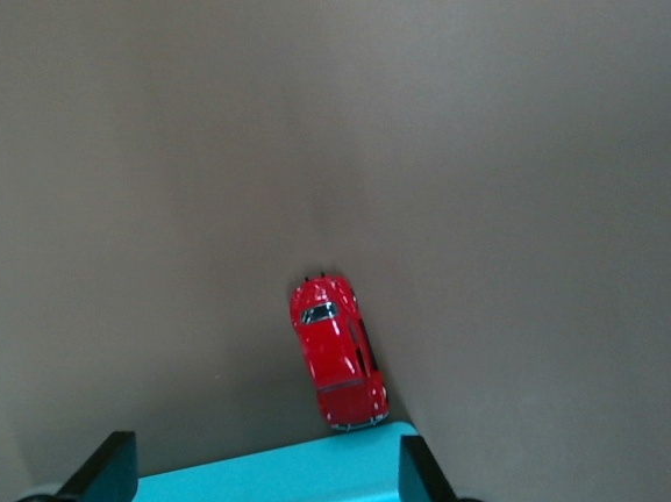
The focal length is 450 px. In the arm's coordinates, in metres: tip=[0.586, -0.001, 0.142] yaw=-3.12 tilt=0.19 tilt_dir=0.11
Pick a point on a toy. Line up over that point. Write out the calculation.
Toy: at (337, 356)
Going straight down, the gripper lands at: (313, 361)
Error right in the image ≈ 0.014 m
Error up in the image ≈ 0.004 m
Image right, in the arm's axes = (cos(yaw), sin(yaw)) = (cos(-3.12), sin(-3.12)) = (-1.000, -0.022)
Image up, in the arm's axes = (-sin(yaw), cos(yaw)) = (0.022, -1.000)
Move = error right × image right + error up × image up = 0.014 × (-1.000, -0.022) + 0.004 × (0.022, -1.000) = (-0.014, -0.004) m
Target = tip + move = (0.586, -0.001) + (-0.014, -0.004) = (0.572, -0.005) m
Length of the move = √((-0.014)² + (-0.004)²) = 0.015 m
Lined up already (within 0.02 m)? 0.015 < 0.02, so yes
